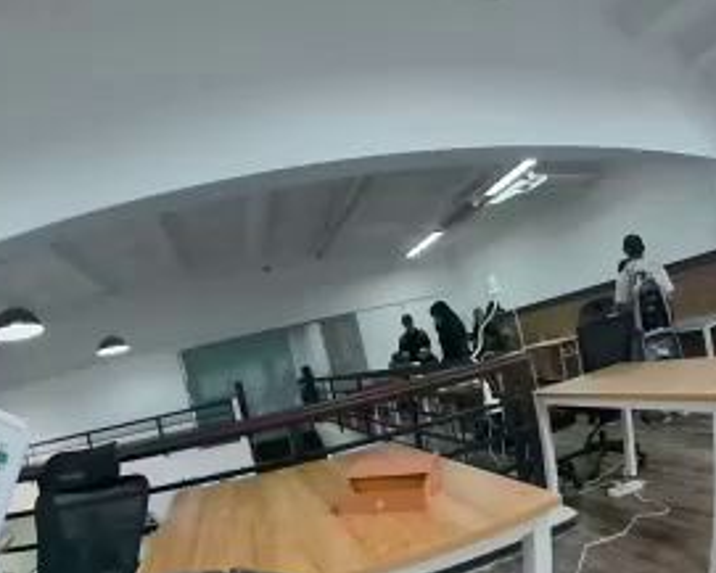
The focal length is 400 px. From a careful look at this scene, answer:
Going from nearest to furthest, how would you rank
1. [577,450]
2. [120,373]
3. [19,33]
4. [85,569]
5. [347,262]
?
[85,569] < [19,33] < [577,450] < [120,373] < [347,262]

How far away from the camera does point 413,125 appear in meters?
2.41

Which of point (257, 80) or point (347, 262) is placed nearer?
point (257, 80)

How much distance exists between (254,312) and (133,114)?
5664 mm

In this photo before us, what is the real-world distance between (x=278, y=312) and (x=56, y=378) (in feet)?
14.76

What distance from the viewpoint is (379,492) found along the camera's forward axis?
111.6 cm

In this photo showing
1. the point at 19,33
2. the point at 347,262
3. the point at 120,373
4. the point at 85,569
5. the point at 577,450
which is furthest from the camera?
the point at 347,262

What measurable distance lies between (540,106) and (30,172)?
319.6 centimetres

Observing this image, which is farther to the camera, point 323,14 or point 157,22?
point 323,14

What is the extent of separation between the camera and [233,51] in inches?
87.27

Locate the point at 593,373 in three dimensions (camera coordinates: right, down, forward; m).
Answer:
(1.576, 0.505, 2.610)

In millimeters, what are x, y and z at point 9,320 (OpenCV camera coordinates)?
(-3154, 181, 2770)

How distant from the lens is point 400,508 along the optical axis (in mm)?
972

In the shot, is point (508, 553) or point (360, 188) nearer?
point (508, 553)

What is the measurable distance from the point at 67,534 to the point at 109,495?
24.2cm

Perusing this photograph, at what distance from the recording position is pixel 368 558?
0.74m

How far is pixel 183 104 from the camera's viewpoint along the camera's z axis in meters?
2.04

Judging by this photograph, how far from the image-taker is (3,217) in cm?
158.0

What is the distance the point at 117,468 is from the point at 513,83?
3287 mm

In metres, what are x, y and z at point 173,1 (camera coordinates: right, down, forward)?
(-1.000, -1.850, 2.157)

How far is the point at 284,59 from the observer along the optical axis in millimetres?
2310

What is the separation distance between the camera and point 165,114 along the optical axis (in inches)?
78.21

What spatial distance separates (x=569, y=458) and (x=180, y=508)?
2936 millimetres
